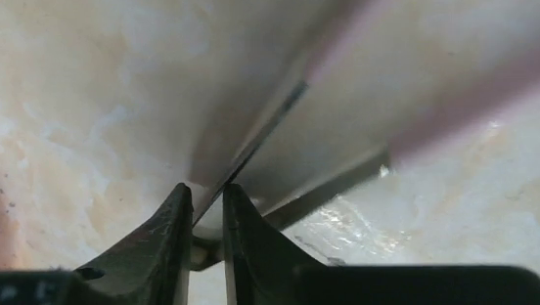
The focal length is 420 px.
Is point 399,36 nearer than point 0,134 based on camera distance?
Yes

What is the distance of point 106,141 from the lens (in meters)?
0.15

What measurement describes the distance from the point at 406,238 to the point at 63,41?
0.14 meters

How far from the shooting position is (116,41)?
13.4cm

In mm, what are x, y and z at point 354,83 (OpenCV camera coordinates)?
(25, -20, 127)

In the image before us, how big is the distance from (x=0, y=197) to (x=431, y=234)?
17.6cm

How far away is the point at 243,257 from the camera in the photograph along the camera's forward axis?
8.4cm

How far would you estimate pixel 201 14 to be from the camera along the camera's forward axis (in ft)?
0.41

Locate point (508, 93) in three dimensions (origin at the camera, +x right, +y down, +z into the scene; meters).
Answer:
(0.064, -0.016, 0.121)

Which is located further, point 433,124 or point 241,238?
point 433,124

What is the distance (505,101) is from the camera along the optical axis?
123 mm

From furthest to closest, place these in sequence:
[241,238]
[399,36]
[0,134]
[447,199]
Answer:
1. [0,134]
2. [447,199]
3. [399,36]
4. [241,238]

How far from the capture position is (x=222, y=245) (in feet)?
0.55

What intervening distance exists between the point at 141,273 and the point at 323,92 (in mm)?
80

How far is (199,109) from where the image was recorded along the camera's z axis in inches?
5.51

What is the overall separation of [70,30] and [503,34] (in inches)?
5.10

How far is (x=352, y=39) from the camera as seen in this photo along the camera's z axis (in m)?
0.12

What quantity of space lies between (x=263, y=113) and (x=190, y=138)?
0.03 meters

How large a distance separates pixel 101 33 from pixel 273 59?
58 millimetres

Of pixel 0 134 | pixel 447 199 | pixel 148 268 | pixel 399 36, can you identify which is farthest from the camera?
pixel 0 134

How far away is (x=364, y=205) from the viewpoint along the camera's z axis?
0.15m

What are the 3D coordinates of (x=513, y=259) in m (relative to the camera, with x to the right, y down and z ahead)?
(0.077, 0.034, 0.145)

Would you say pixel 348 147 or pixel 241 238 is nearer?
pixel 241 238
